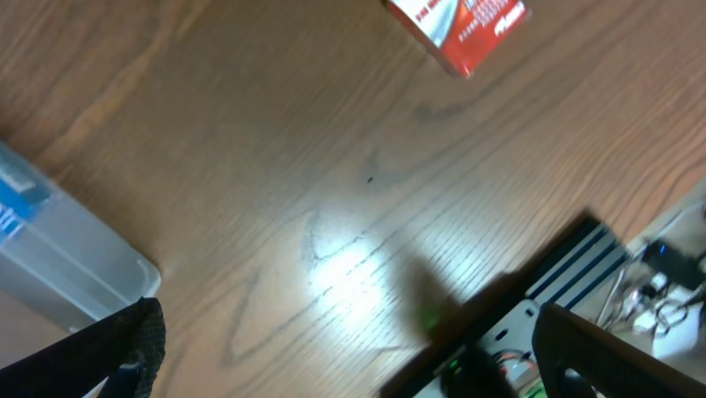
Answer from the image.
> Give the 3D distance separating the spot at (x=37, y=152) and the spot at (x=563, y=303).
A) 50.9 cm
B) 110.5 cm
A
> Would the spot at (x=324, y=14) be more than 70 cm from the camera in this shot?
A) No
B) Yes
A
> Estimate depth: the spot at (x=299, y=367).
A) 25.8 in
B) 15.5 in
B
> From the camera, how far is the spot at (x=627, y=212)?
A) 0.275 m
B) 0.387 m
B
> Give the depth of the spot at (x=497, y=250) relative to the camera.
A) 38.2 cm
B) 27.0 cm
A
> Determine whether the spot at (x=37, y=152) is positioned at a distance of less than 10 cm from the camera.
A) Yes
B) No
B
